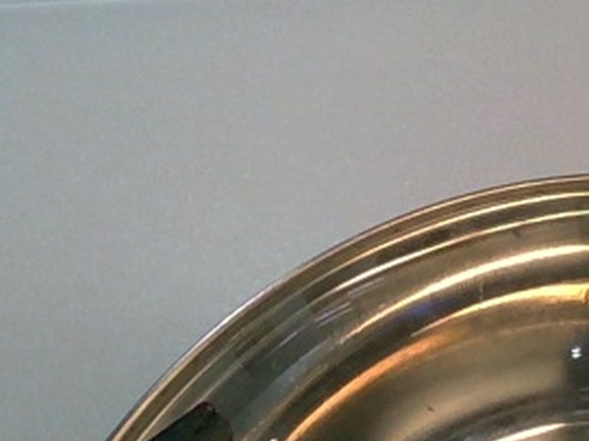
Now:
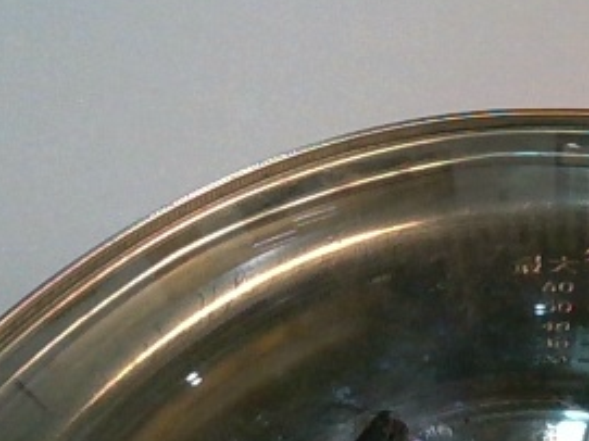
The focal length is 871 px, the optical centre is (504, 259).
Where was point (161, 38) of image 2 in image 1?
[205, 82]
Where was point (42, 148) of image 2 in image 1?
[101, 191]
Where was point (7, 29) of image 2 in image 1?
[58, 78]
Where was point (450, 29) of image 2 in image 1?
[476, 68]
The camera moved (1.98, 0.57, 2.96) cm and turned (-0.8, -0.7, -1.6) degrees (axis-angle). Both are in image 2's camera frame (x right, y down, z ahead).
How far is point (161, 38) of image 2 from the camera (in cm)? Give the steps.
In image 1: (205, 82)
Lens distortion: small
Corrected for the turn = (205, 82) rotated by (0.8, 0.7, 1.6) degrees = (221, 62)
Shift in x = 221 − 161 = 60 px
Pixels from centre = 221 − 504 = -283 px
Depth = (focal length × move right − pixels from centre × move ahead) ÷ shift = (871 × 1.98 − (-283) × 2.96) ÷ 60 = (1724.58 − (-837.68)) ÷ 60 = 2562.26 ÷ 60 = 42.7 cm
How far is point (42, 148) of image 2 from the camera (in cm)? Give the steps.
In image 1: (101, 191)
Lens distortion: small
Corrected for the turn = (101, 191) rotated by (0.8, 0.7, 1.6) degrees = (116, 168)
Shift in x = 116 − 42 = 74 px
Pixels from centre = 116 − 504 = -388 px
Depth = (focal length × move right − pixels from centre × move ahead) ÷ shift = (871 × 1.98 − (-388) × 2.96) ÷ 74 = (1724.58 − (-1148.48)) ÷ 74 = 2873.06 ÷ 74 = 38.8 cm
